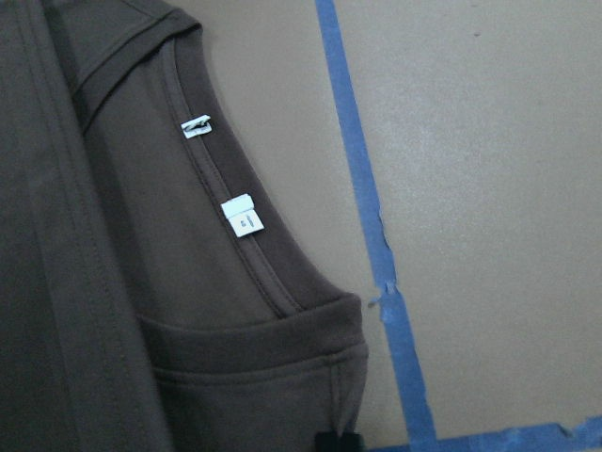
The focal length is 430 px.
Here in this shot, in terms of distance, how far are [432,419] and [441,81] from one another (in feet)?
0.507

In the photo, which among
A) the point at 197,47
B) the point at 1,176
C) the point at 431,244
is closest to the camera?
the point at 431,244

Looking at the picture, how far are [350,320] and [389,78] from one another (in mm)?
124

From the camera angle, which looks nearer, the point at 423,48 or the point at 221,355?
the point at 221,355

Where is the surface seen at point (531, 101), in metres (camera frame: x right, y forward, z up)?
(0.110, 0.207, 0.059)

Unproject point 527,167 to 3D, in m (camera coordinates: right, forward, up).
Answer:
(0.100, 0.194, 0.026)

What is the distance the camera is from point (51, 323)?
7.06 inches

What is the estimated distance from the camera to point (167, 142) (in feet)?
0.695

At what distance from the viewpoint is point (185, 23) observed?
241 mm

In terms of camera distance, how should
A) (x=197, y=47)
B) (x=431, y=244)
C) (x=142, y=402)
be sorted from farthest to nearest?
(x=197, y=47)
(x=431, y=244)
(x=142, y=402)

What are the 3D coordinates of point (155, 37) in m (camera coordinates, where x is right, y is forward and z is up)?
(-0.081, 0.240, 0.103)

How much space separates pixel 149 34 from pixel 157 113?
0.055 m

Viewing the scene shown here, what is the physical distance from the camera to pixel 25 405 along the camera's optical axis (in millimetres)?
170

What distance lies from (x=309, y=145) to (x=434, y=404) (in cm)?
12.2

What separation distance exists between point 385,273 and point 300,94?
100mm

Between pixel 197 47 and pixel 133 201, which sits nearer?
pixel 133 201

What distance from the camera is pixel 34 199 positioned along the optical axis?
0.662 ft

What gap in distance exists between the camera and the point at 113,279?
0.179 m

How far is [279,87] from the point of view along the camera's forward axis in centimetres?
22.1

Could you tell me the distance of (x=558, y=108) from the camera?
205 mm

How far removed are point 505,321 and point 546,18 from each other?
0.540ft

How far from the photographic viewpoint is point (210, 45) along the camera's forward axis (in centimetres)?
23.6

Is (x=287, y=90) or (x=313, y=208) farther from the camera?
(x=287, y=90)
